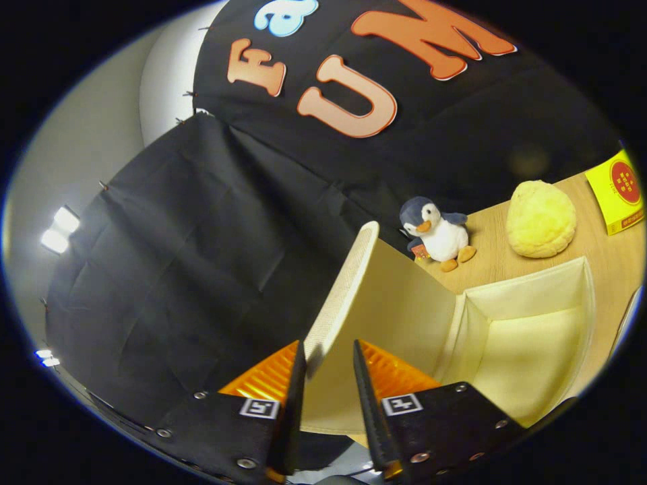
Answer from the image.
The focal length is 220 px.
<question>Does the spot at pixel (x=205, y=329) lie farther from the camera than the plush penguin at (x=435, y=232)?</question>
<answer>yes</answer>
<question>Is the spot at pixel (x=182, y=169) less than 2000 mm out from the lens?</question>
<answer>yes</answer>
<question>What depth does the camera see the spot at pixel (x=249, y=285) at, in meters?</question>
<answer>Depth: 0.820 m.</answer>
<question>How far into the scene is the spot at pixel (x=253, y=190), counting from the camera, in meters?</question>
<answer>About 0.911 m.</answer>
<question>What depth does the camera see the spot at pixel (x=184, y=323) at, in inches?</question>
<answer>The spot at pixel (x=184, y=323) sits about 26.8 in away.</answer>
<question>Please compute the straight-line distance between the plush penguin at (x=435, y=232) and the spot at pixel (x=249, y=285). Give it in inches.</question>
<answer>Roughly 27.2 in in a straight line.</answer>
